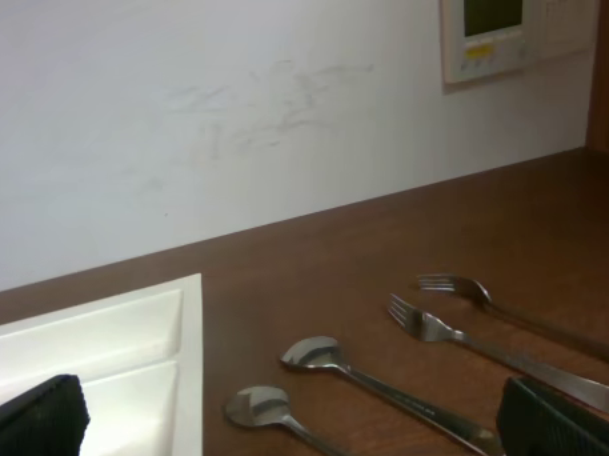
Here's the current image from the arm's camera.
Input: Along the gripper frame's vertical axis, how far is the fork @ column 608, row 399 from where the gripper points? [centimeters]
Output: 13.8 centimeters down
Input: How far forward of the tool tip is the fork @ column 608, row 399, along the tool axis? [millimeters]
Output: around 138 millimeters
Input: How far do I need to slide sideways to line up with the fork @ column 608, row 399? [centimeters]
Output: 20.7 centimeters right
